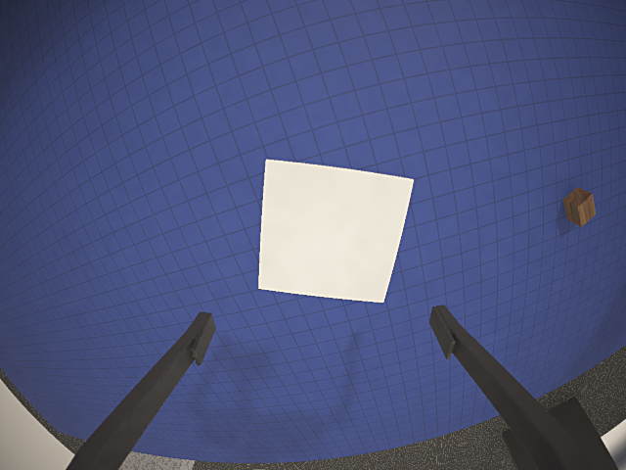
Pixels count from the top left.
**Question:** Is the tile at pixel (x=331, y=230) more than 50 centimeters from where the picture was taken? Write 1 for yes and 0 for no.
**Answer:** 0

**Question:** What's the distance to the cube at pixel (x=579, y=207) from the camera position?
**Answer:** About 18.0 centimeters.

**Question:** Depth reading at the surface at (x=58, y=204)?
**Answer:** Roughly 21.9 centimeters.

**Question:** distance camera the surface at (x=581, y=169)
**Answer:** The camera is 18.9 centimeters from the surface at (x=581, y=169).

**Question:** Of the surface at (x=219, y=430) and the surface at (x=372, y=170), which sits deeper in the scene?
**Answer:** Probably the surface at (x=219, y=430).

